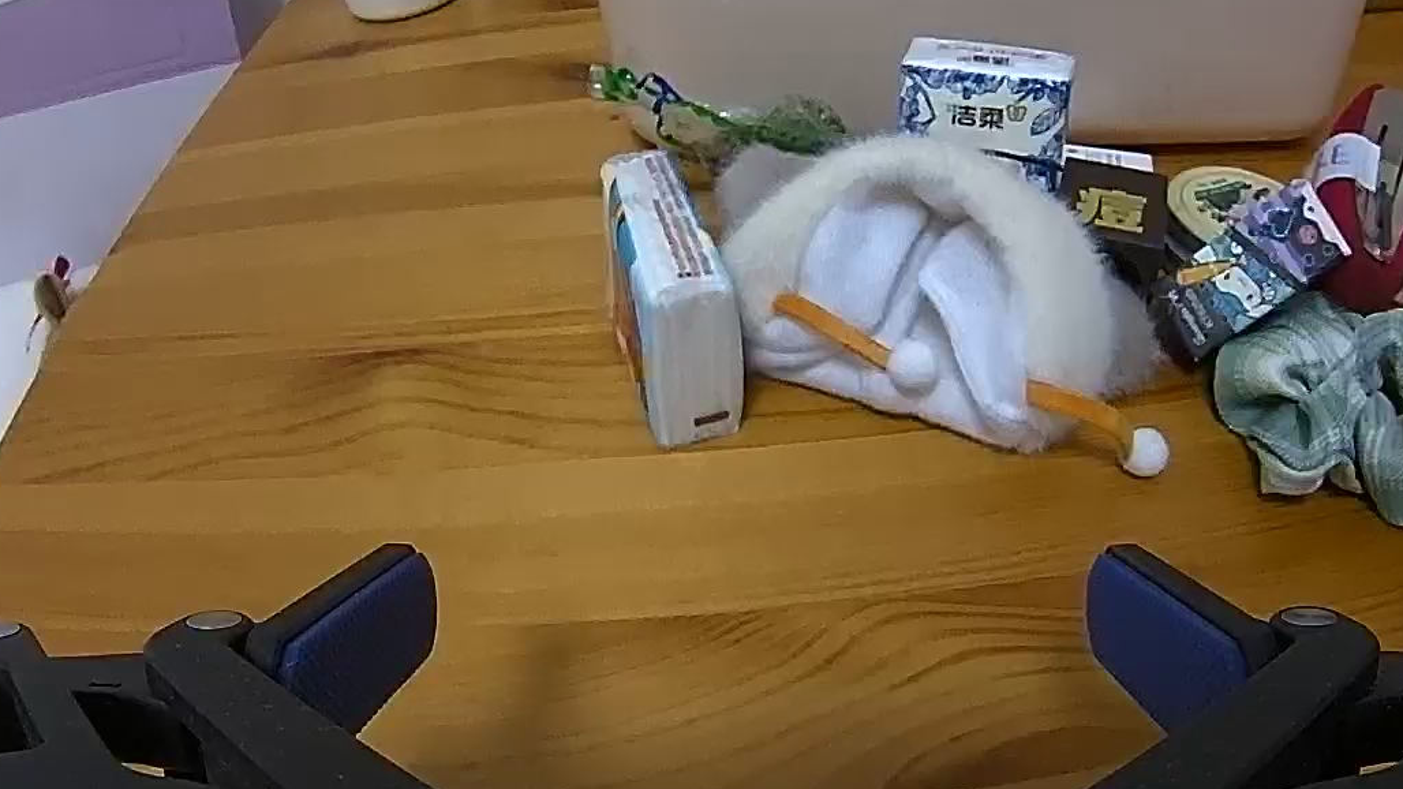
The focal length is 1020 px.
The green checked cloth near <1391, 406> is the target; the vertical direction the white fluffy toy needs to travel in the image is down.
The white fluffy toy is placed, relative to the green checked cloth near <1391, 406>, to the left in this shot.
